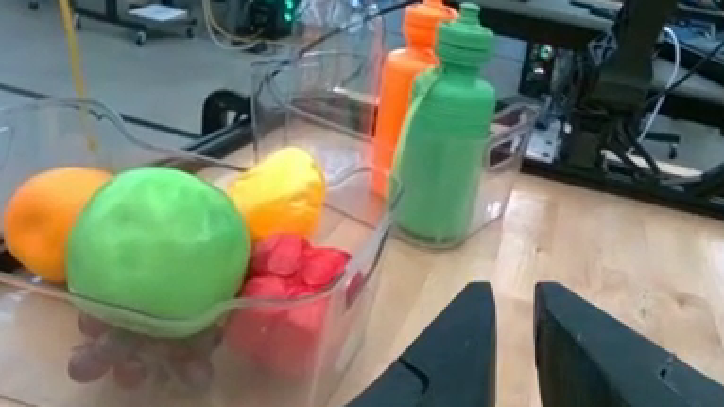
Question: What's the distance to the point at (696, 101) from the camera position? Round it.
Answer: It's roughly 39 in from the lens.

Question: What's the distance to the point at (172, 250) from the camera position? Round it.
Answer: It's roughly 11 in from the lens.

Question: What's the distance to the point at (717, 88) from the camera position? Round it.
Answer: It's roughly 40 in from the lens.

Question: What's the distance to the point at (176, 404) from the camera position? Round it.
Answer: It's roughly 12 in from the lens.

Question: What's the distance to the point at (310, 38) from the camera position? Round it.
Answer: It's roughly 22 in from the lens.

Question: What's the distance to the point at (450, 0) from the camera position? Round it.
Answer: It's roughly 44 in from the lens.

